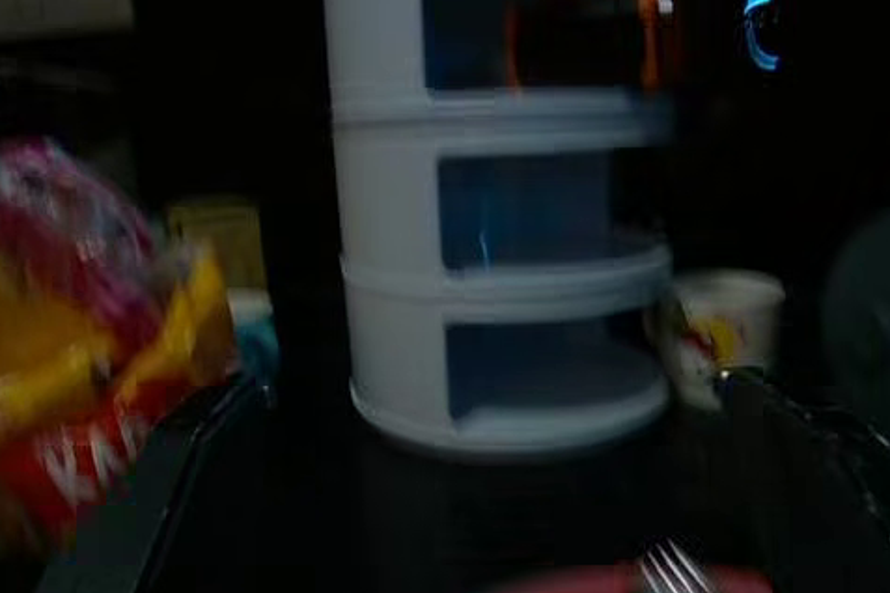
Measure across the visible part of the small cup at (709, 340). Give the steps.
Real span ~ 8.7 cm
Opposite edges: (652, 340), (775, 340)
Span in the image = 775 - 652 = 123 px
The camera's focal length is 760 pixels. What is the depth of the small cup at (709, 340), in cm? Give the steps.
Depth = focal length * real span / span in the image = 760 * 8.7 / 123 = 53.8 cm
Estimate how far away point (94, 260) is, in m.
0.381
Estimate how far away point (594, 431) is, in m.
0.481
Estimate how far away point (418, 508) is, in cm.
42.7
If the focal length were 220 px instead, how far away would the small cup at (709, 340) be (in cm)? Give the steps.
Depth = focal length * real span / span in the image = 220 * 8.7 / 123 = 15.6 cm
